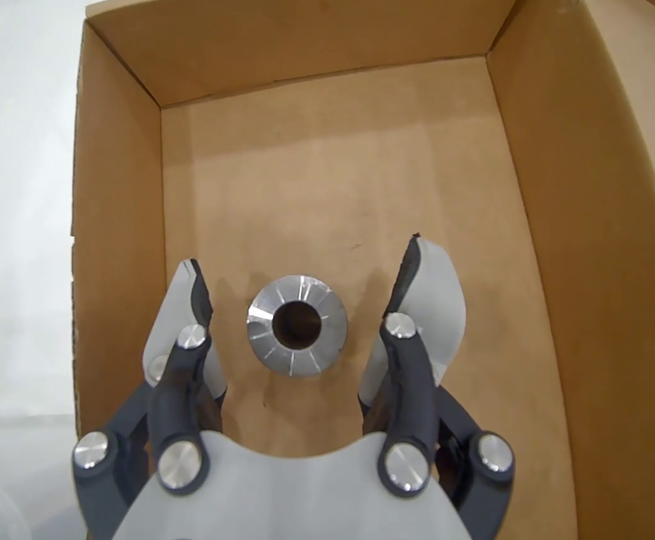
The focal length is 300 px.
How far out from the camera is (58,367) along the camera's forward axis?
16.6 centimetres

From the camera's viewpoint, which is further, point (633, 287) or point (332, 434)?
point (332, 434)

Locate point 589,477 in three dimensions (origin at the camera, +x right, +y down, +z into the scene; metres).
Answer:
(0.123, 0.098, 0.139)

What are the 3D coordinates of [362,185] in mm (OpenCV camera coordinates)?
(19, -47, 166)

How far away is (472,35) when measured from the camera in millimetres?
155

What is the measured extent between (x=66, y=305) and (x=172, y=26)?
0.17 metres

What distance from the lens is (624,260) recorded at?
4.47 inches

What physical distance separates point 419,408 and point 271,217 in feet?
0.41

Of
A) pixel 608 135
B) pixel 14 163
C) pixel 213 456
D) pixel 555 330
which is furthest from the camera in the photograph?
pixel 14 163

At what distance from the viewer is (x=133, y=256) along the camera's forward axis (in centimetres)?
13.7

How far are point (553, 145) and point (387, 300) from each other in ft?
0.35

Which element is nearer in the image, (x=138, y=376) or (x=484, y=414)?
(x=138, y=376)

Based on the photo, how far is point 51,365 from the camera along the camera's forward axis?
6.54 inches

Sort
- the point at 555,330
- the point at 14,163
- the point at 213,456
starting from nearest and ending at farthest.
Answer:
the point at 213,456 < the point at 555,330 < the point at 14,163

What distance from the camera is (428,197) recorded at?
0.539 ft

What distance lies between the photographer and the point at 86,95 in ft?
0.38

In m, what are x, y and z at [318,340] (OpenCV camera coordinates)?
(-0.004, 0.025, 0.111)

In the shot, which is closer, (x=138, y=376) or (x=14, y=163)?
(x=138, y=376)

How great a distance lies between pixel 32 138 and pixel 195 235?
5.76 inches

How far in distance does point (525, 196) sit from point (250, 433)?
0.19 m

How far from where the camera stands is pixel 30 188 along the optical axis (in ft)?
0.58

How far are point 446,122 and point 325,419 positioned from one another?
17.3 centimetres

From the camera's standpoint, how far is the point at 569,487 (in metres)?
0.15
